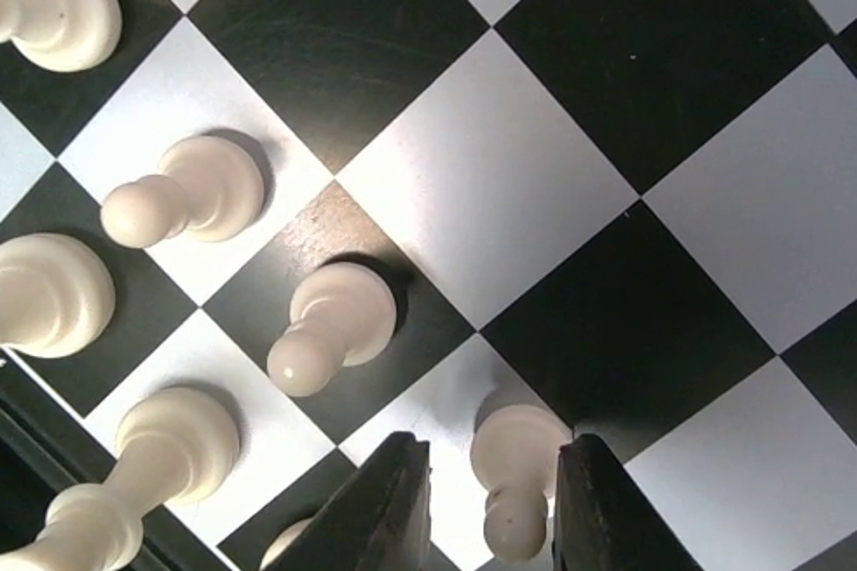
<question>Measure the gap from the fingertips to the board at <491, 178>.
1) 0.6 in 2) 1.6 in 3) 1.0 in</question>
<answer>2) 1.6 in</answer>
